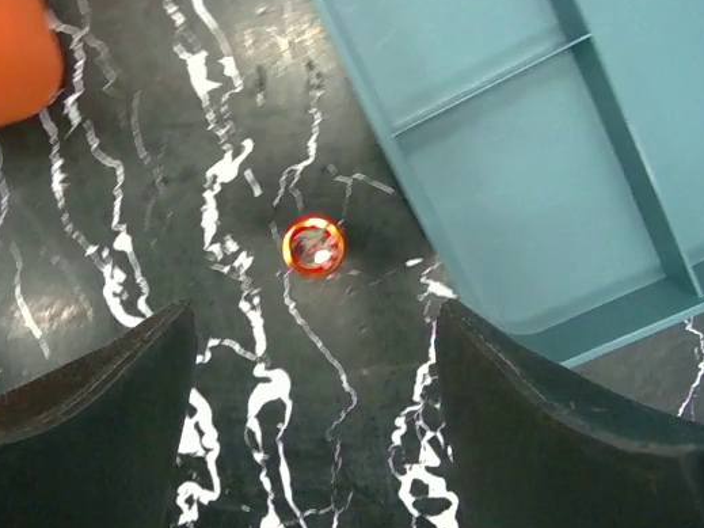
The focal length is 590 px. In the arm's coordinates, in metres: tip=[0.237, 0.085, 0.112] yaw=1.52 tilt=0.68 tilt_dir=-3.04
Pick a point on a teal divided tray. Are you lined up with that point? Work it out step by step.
Teal divided tray: pixel (617, 65)
Where the gripper would land if lowered straight down: (341, 238)
Offset right in the picture: about 0.102 m
Offset up in the picture: about 0.066 m
Picture right, in the arm's axes = (cos(yaw), sin(yaw)) = (cos(1.52), sin(1.52)) = (0.051, 0.999)
Picture up, in the arm's axes = (-sin(yaw), cos(yaw)) = (-0.999, 0.051)
Move = offset right * picture right + offset up * picture up = 0.102 * (0.051, 0.999) + 0.066 * (-0.999, 0.051) = (-0.061, 0.105) m
New position = tip + move = (0.237, 0.085) + (-0.061, 0.105) = (0.176, 0.190) m
Length of the move = sqrt((-0.061)^2 + 0.105^2) = 0.121 m
Lined up (within 0.02 m)? 0.121 >= 0.02, so no
